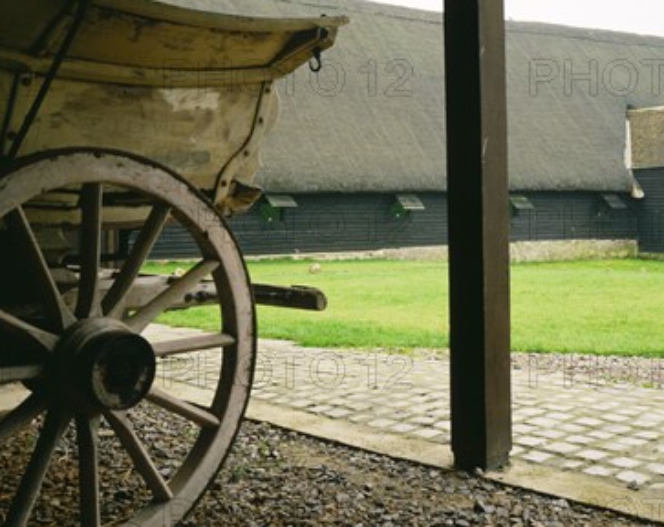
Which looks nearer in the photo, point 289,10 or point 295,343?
point 295,343

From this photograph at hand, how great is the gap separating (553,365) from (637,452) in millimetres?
2667

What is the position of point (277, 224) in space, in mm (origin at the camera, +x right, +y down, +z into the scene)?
(-1519, -1111, 20757)

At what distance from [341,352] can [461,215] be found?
380 cm

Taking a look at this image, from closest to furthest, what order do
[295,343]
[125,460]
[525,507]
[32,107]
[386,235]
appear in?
[32,107] < [525,507] < [125,460] < [295,343] < [386,235]

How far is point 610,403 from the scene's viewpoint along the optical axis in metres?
4.81

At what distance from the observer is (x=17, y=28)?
1.96m

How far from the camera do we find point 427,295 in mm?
12239

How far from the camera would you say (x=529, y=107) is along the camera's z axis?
27.4 meters

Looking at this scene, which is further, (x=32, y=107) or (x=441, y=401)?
(x=441, y=401)

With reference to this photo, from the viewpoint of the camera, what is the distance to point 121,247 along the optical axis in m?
5.31

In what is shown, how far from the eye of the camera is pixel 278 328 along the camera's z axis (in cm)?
847

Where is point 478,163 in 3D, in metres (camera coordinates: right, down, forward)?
(0.66, -0.45, 3.32)

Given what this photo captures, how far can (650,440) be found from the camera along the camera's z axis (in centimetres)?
397

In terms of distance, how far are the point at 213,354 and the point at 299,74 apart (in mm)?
16752

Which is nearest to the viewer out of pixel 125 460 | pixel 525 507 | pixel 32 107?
pixel 32 107

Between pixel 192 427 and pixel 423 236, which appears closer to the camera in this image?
pixel 192 427

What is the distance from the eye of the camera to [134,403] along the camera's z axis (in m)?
2.20

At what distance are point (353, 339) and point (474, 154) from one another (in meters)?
4.41

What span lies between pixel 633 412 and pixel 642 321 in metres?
5.02

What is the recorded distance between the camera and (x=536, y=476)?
10.9ft

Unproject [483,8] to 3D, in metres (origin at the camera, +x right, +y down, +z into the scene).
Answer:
(0.69, -1.15, 3.27)

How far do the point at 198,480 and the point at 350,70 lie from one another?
23.2 meters
